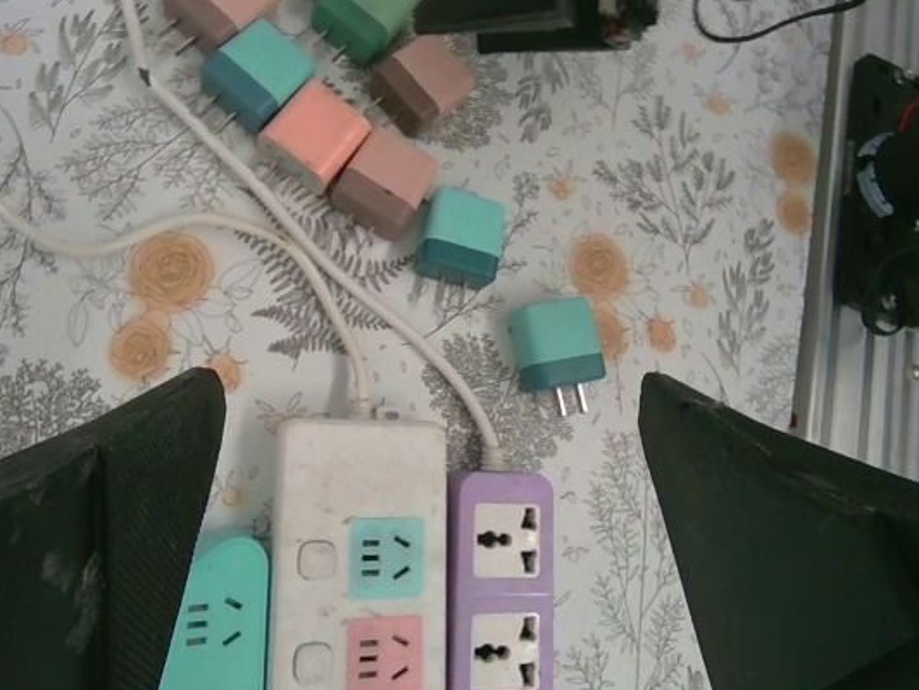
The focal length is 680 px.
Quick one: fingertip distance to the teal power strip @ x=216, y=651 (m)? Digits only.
0.197
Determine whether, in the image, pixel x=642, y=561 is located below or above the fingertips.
below
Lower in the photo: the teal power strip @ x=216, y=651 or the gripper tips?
the teal power strip @ x=216, y=651
